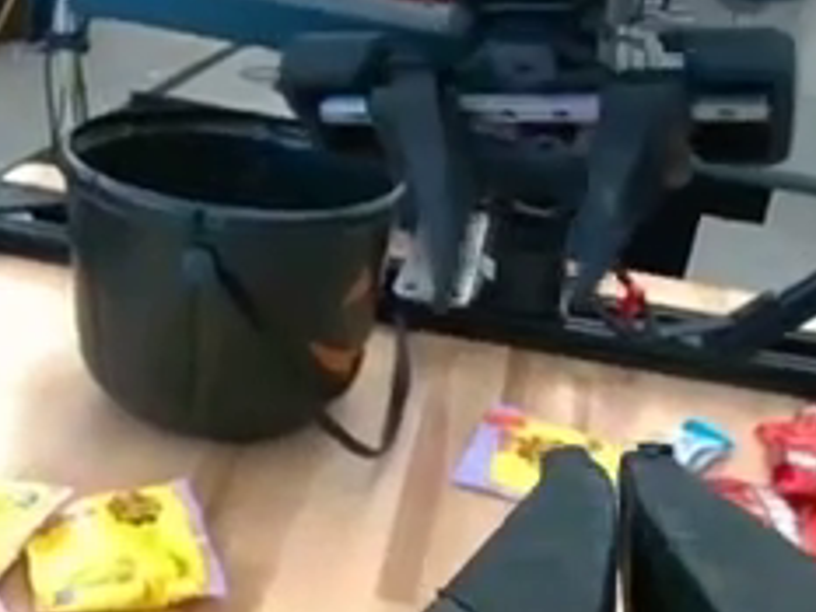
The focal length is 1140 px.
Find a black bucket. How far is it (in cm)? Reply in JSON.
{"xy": [229, 267], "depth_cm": 51.9}
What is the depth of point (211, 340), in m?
0.539
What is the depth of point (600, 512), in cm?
9.0
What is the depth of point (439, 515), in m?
0.557
